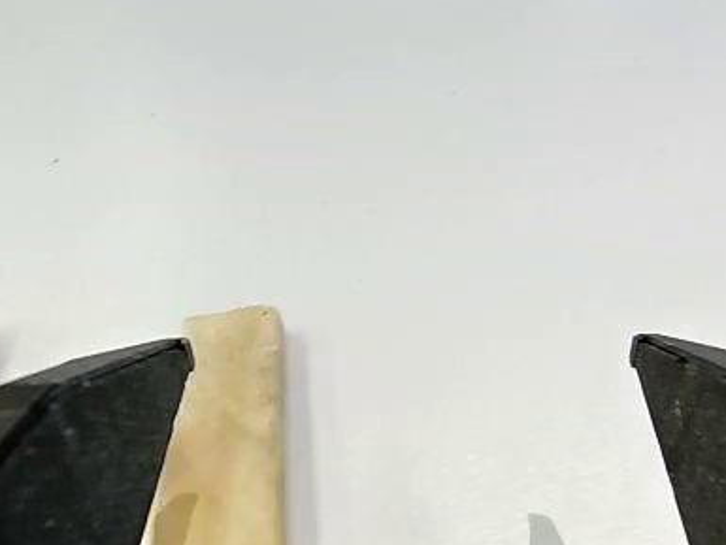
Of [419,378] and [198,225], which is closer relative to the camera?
[419,378]

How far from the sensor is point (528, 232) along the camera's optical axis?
0.633ft

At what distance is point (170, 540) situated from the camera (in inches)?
4.44

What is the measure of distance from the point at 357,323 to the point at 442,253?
41mm

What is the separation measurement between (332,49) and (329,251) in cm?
16.1

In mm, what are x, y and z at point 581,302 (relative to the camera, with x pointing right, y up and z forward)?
(66, -9, 168)

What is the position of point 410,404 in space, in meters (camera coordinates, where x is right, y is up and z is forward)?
(0.012, -0.034, 0.146)

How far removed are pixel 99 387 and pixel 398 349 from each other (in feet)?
0.311

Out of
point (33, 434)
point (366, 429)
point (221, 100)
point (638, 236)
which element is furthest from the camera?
point (221, 100)

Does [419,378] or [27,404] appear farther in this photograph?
[419,378]

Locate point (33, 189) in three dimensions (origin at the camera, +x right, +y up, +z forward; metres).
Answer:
(-0.126, 0.031, 0.232)

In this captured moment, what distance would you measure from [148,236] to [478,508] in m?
0.145

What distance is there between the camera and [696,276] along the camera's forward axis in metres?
0.172

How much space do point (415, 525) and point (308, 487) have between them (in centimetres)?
2.7

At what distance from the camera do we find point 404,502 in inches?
4.97

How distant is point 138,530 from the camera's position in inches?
3.21

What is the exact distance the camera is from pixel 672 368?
8.3 cm

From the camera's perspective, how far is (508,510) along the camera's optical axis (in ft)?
0.404

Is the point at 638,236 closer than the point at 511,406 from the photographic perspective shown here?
No

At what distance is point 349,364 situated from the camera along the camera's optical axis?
0.157 metres

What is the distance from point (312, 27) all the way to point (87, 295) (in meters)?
0.215

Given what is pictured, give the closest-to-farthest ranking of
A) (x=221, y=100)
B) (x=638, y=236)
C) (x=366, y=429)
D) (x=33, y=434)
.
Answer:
(x=33, y=434) < (x=366, y=429) < (x=638, y=236) < (x=221, y=100)

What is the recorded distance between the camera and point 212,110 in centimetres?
27.1
